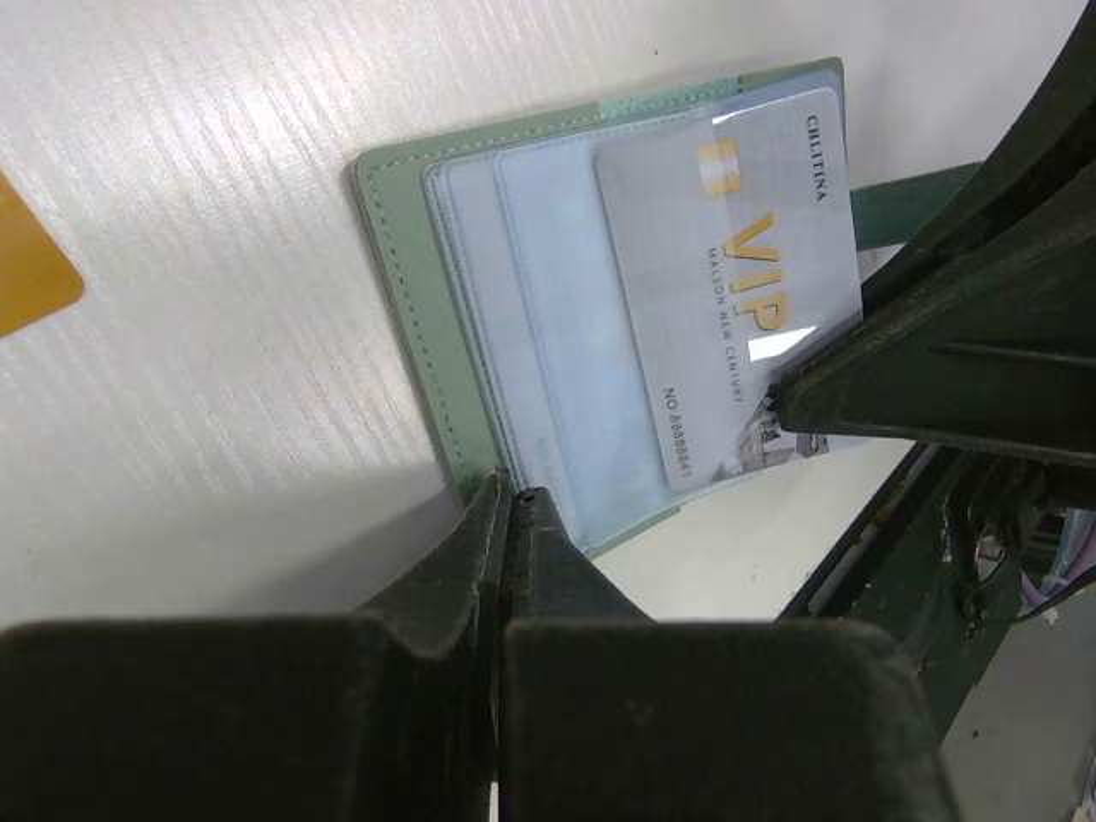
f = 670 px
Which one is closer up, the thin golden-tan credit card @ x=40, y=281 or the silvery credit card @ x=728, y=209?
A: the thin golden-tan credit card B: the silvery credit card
A: the thin golden-tan credit card
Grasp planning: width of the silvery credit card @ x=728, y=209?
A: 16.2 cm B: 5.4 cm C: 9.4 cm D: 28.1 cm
B: 5.4 cm
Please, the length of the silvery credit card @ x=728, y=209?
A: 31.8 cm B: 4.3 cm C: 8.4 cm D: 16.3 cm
C: 8.4 cm
